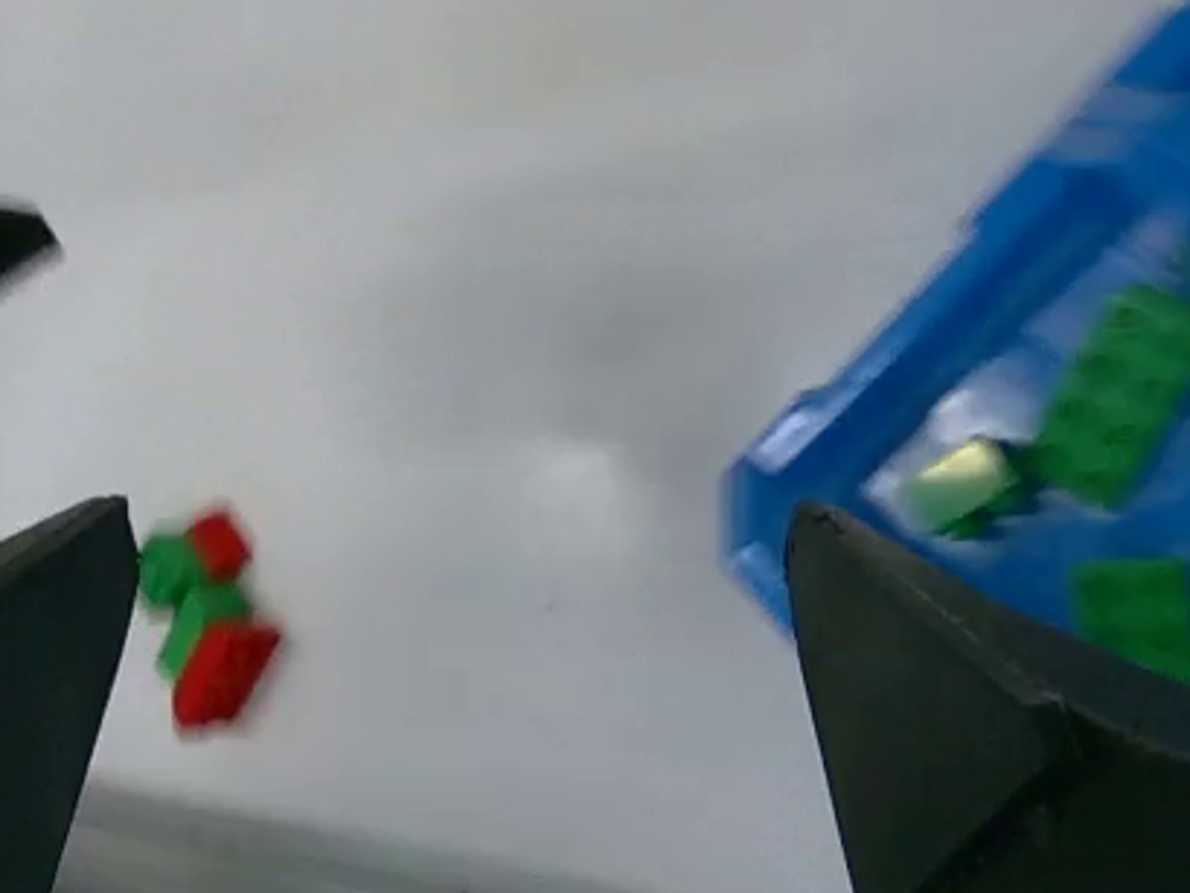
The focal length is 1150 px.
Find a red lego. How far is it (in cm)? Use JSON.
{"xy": [225, 667], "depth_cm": 54.1}
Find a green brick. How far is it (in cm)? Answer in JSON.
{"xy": [1136, 609], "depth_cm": 34.4}
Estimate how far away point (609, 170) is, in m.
0.475
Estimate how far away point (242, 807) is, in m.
0.564
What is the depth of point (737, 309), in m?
0.438
